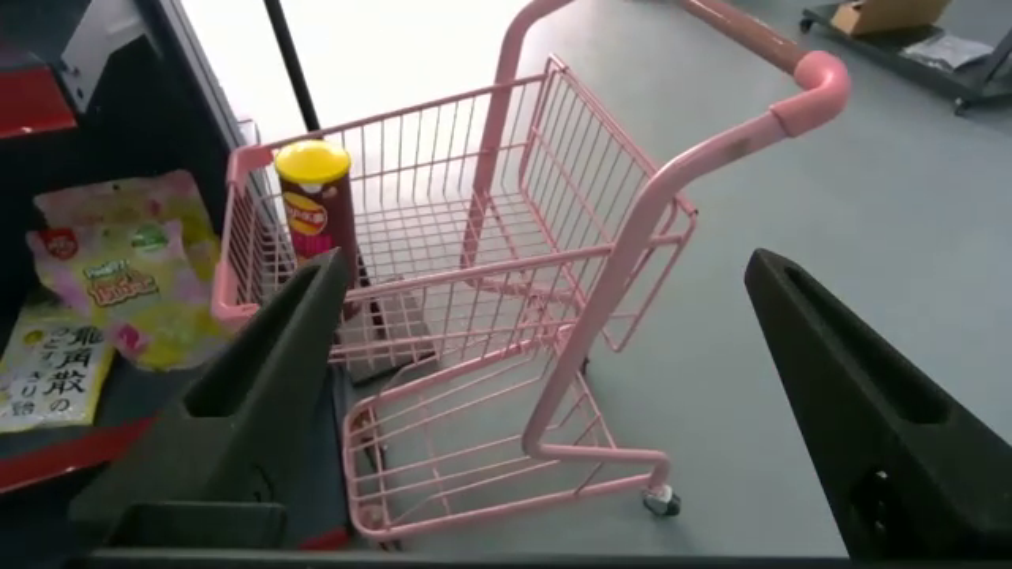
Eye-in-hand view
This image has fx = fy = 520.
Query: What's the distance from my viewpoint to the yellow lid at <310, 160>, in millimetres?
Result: 496 millimetres
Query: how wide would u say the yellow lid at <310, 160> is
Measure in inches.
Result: 2.7 inches
